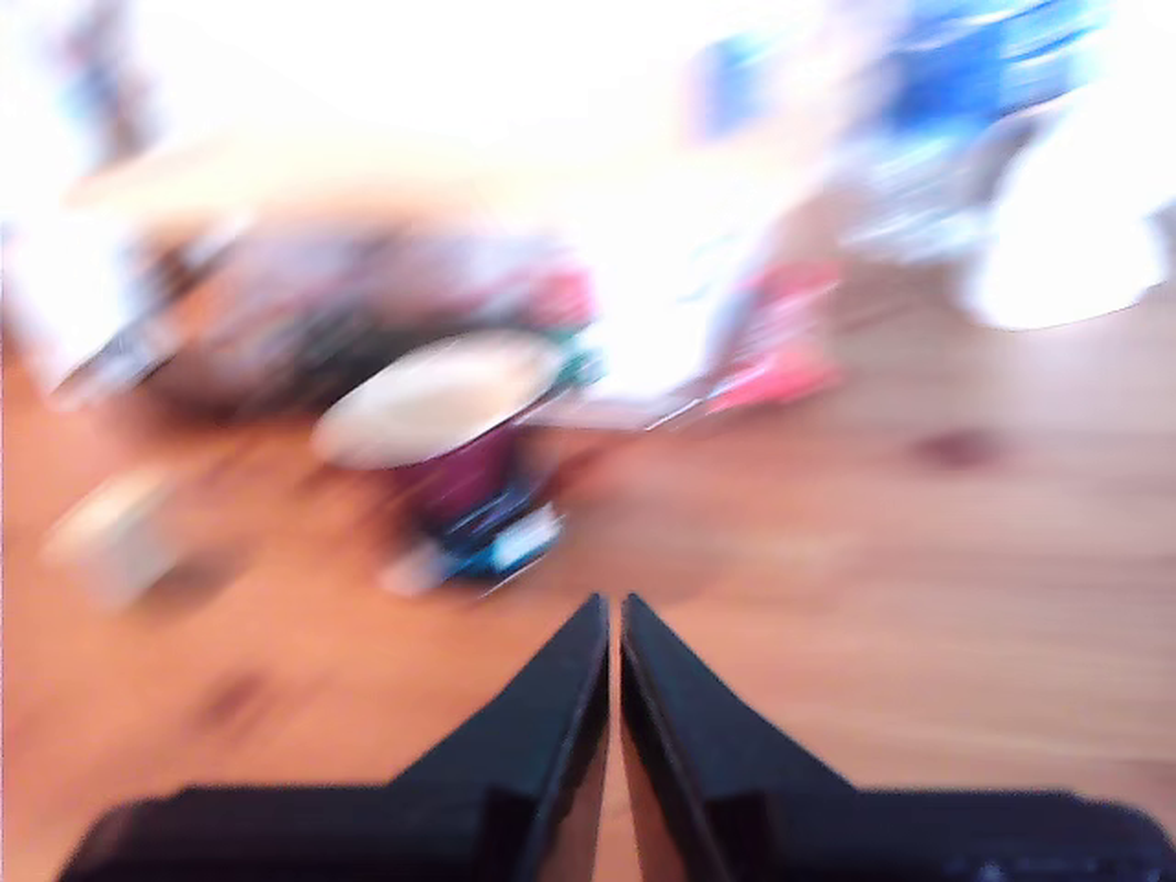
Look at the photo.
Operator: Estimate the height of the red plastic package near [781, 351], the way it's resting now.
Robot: about 17mm
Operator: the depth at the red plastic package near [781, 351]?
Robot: about 492mm
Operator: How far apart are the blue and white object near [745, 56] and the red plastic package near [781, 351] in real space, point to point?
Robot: about 161mm
